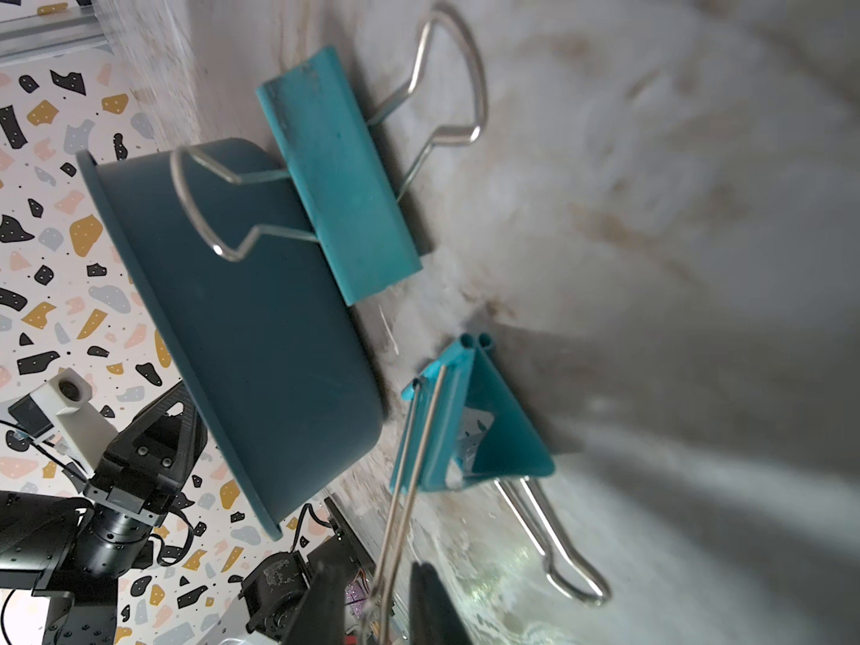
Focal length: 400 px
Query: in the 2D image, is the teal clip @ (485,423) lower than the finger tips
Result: No.
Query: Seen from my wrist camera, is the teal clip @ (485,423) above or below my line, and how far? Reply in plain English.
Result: In the wrist view, the vertical jog that puts the tool tip in line with the teal clip @ (485,423) is 3.4 cm up.
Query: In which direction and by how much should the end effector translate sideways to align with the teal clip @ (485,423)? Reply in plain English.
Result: The sideways correction needed to align the end effector with the teal clip @ (485,423) is 2.4 cm to the right.
